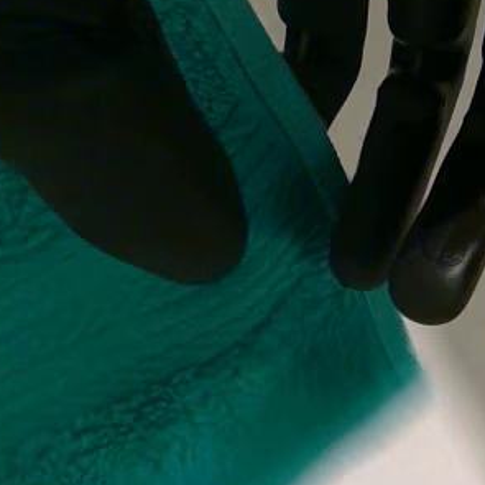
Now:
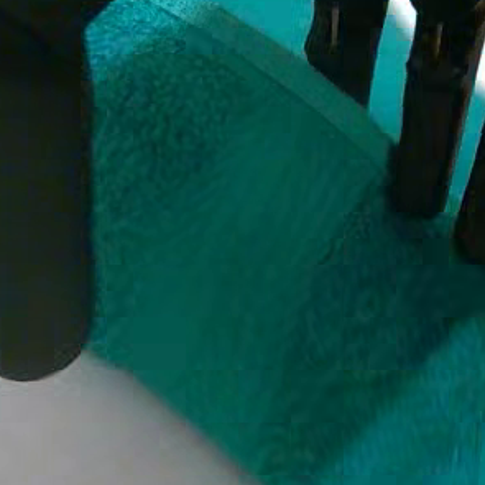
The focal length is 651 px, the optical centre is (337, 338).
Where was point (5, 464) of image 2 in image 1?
out of view
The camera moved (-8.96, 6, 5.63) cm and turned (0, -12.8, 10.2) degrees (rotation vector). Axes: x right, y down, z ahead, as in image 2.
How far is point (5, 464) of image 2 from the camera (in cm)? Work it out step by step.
Same point in image 1: out of view, so can't triangulate
Estimated depth ≈ 12.2 cm
